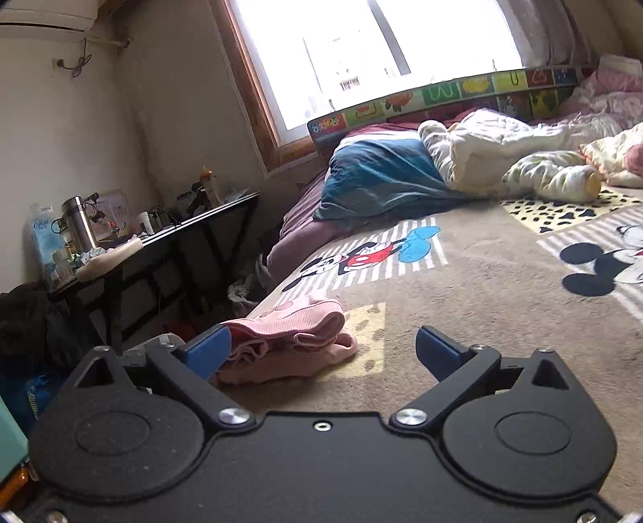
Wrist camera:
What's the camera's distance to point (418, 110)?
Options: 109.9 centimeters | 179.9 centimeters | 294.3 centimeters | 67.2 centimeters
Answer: 109.9 centimeters
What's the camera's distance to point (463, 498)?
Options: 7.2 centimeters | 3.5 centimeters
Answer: 3.5 centimeters
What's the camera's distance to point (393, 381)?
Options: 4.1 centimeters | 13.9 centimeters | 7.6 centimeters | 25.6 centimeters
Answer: 25.6 centimeters
